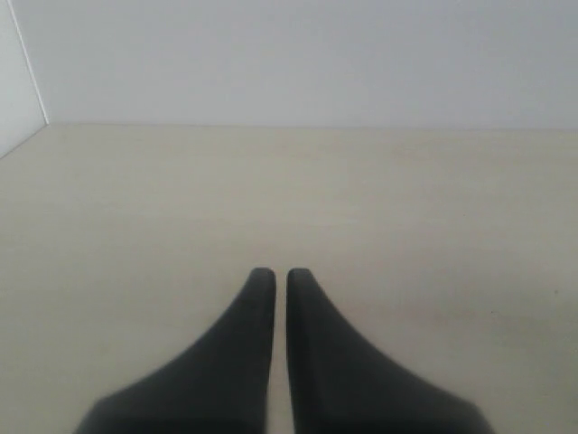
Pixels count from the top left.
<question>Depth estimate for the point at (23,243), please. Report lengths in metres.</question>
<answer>0.467 metres</answer>
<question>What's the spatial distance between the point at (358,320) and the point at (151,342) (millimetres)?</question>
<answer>166 millimetres</answer>
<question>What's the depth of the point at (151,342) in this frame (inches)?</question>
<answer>13.8 inches</answer>
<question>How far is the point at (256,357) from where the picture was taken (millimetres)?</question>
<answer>72 millimetres</answer>
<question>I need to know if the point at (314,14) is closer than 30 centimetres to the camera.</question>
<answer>no</answer>
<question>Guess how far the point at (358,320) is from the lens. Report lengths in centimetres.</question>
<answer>36.1 centimetres</answer>
